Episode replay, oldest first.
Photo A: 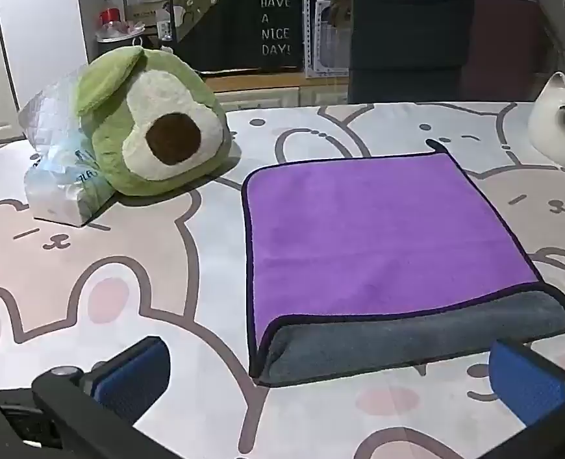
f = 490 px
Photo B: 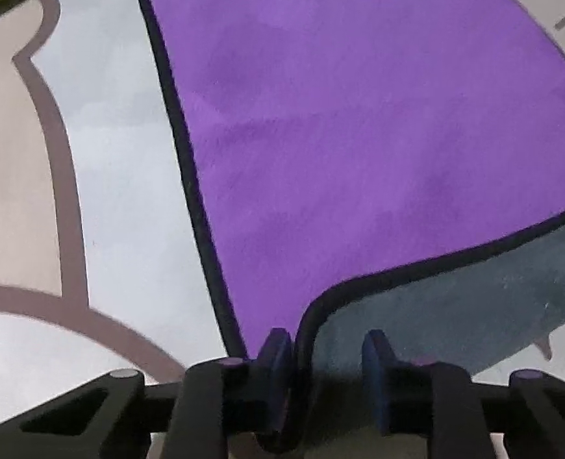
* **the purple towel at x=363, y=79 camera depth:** 25.6 cm
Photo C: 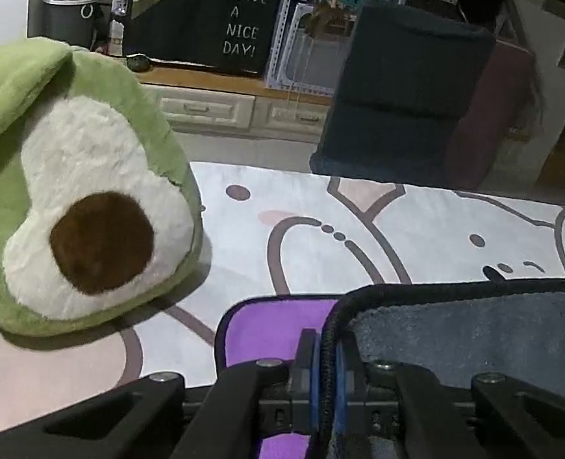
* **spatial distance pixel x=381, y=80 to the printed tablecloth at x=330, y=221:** 74.7 cm
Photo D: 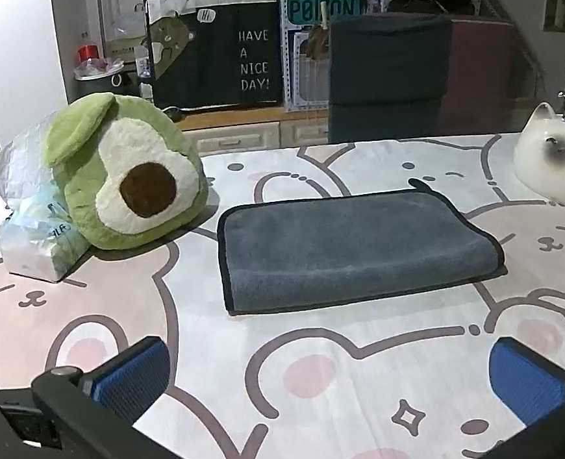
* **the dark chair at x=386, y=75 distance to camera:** 135.2 cm
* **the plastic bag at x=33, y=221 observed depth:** 50.0 cm
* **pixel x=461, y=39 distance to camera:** 186.5 cm
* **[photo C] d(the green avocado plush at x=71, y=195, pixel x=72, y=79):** 7.3 cm
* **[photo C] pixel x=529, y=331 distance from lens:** 19.1 cm
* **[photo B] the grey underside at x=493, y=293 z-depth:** 19.5 cm
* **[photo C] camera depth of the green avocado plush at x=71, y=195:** 27.1 cm
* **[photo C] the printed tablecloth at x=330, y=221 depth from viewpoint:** 47.3 cm
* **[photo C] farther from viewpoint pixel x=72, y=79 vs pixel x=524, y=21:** Pixel x=524, y=21
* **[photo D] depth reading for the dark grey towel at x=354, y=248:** 53.9 cm
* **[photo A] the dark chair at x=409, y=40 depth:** 132.0 cm
